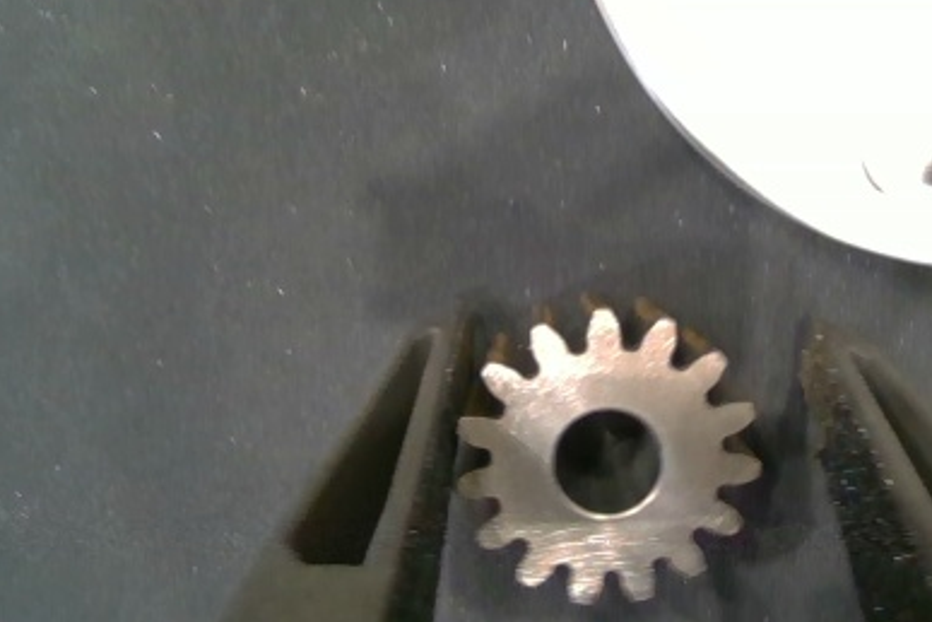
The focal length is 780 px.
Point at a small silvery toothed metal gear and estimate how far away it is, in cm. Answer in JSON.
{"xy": [605, 476], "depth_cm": 12.5}
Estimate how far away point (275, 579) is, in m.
0.075
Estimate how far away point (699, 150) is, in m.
0.123
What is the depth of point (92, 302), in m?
0.123
